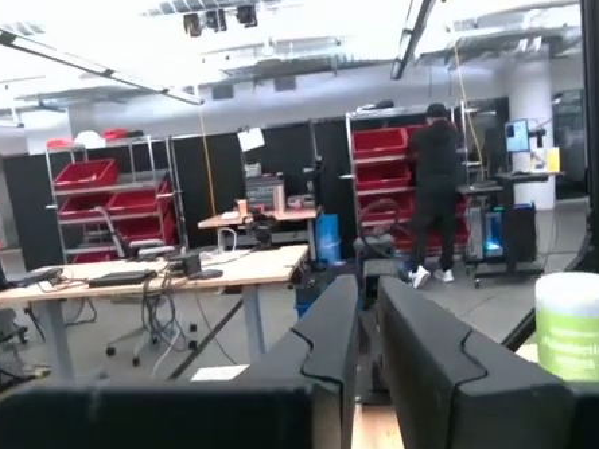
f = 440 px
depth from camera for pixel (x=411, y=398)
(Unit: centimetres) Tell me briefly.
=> The z-distance from the camera to pixel (x=411, y=398) is 7.9 cm.
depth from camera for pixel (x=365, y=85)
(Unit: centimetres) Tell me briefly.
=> The z-distance from the camera to pixel (x=365, y=85) is 521.5 cm.
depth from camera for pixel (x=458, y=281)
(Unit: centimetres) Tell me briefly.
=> The z-distance from the camera to pixel (x=458, y=281) is 414.2 cm.
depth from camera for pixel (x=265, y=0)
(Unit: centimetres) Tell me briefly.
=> The z-distance from the camera to pixel (x=265, y=0) is 388.2 cm.
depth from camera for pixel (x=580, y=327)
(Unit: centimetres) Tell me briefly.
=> The z-distance from the camera to pixel (x=580, y=327) is 53.3 cm.
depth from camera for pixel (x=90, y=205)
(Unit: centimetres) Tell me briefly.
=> The z-distance from the camera to pixel (x=90, y=205) is 513.8 cm.
